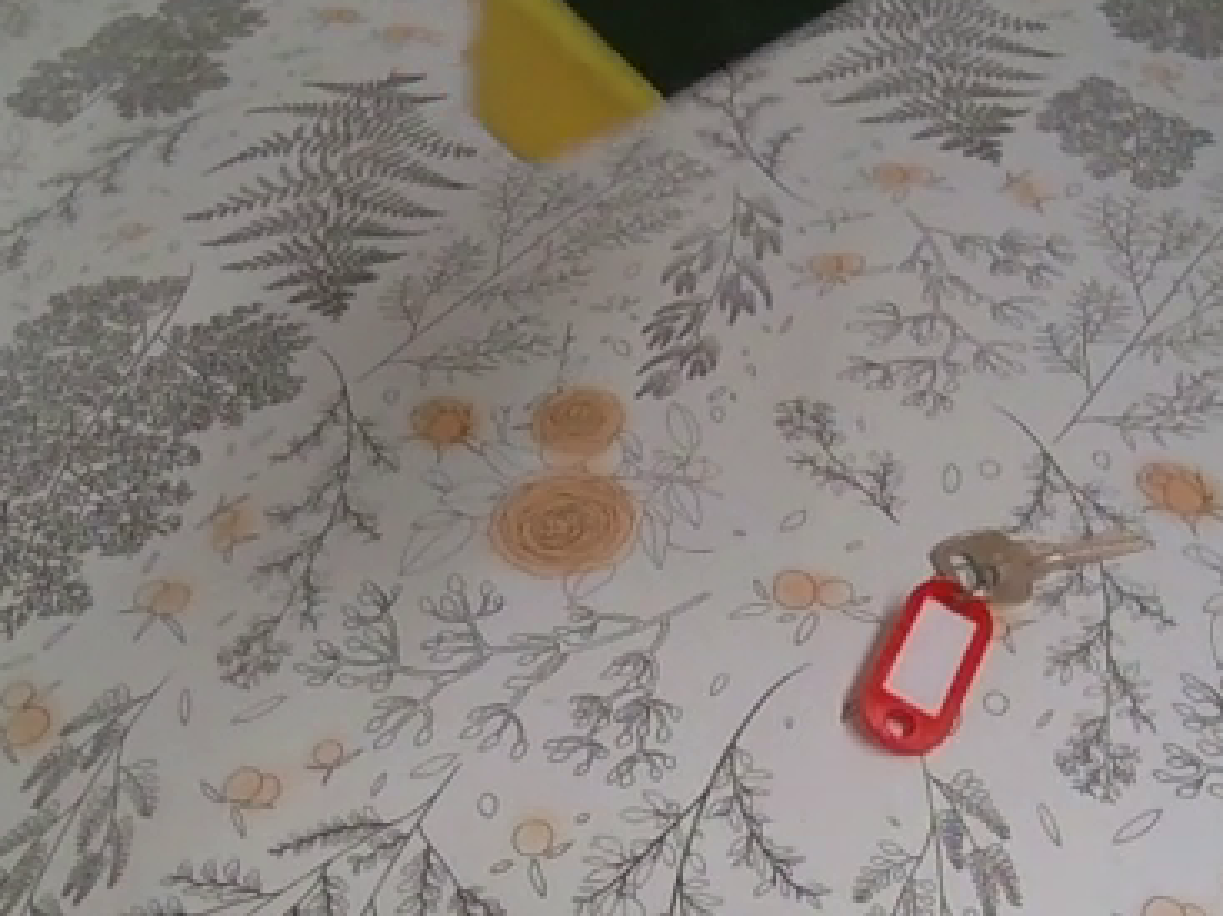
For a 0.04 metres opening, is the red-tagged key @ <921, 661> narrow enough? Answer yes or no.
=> Yes
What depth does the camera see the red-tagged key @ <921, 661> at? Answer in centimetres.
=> 30.5 centimetres
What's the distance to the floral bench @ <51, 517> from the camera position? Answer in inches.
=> 14.2 inches
